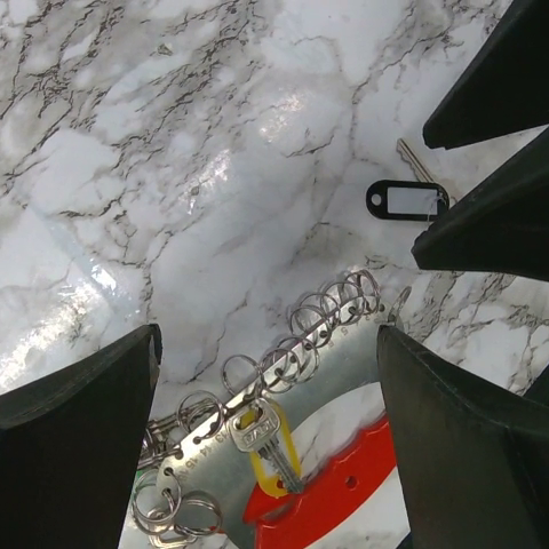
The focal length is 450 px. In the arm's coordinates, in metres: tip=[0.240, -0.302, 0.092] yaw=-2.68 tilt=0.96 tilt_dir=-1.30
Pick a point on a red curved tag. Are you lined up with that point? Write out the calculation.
Red curved tag: pixel (358, 469)
Where the gripper would land, going straight down: (234, 326)
Error right in the picture ≈ 0.064 m
Error up in the picture ≈ -0.075 m
Picture right, in the arm's axes = (cos(yaw), sin(yaw)) = (cos(-2.68), sin(-2.68)) = (-0.895, -0.445)
Picture up, in the arm's axes = (-sin(yaw), cos(yaw)) = (0.445, -0.895)
Move = error right × picture right + error up × picture up = 0.064 × (-0.895, -0.445) + (-0.075) × (0.445, -0.895) = (-0.091, 0.039) m
Target = tip + move = (0.240, -0.302) + (-0.091, 0.039) = (0.149, -0.263) m
Length of the move = √((-0.091)² + 0.039²) = 0.099 m
Lined up (within 0.02 m)? 0.099 ≥ 0.02, so no
